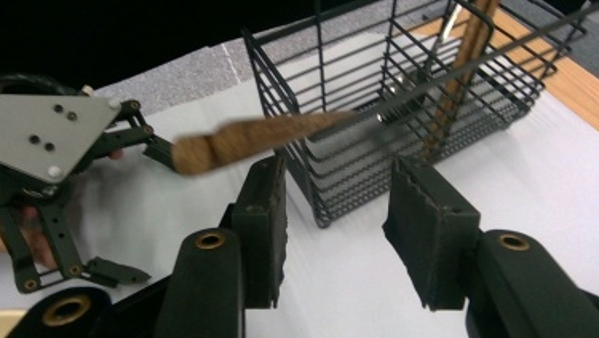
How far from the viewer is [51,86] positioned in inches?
8.00

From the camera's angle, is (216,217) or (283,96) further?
(216,217)

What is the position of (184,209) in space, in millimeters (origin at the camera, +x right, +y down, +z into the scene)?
(-95, 34, 291)

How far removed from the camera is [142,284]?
0.843ft

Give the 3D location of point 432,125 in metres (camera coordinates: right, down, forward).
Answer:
(0.100, -0.033, 0.257)

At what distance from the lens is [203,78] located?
4.270ft

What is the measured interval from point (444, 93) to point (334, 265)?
146mm

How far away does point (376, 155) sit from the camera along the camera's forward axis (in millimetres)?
300

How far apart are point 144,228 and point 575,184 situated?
1.154 feet

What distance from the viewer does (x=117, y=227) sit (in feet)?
0.94

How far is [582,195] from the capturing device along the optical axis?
269 mm

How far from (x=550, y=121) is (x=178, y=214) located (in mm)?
340

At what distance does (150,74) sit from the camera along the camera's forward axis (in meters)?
1.33

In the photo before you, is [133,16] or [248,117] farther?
[133,16]

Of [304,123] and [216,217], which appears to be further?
[216,217]

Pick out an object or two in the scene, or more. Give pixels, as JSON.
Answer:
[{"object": "wooden-handled utensil", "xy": [249, 142]}, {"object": "black wire basket", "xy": [417, 93]}]

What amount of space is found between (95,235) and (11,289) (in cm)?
6.5

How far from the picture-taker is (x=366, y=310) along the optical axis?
0.779 feet
